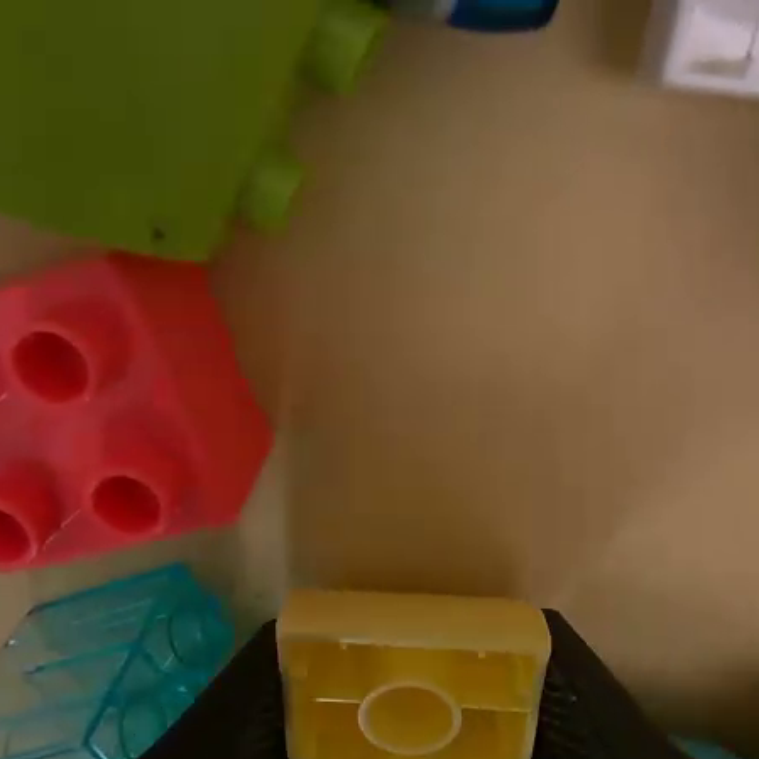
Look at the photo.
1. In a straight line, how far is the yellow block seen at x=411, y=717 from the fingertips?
0.011 metres
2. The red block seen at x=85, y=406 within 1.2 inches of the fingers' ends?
no
